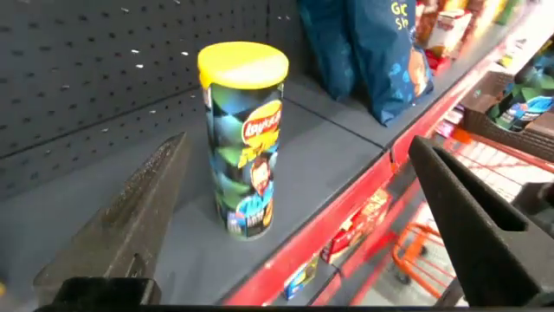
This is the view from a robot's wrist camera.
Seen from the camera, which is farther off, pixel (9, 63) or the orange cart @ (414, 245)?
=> The orange cart @ (414, 245).
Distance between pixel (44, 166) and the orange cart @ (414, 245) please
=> 139.8 centimetres.
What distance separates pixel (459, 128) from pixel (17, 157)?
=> 94.5 centimetres.
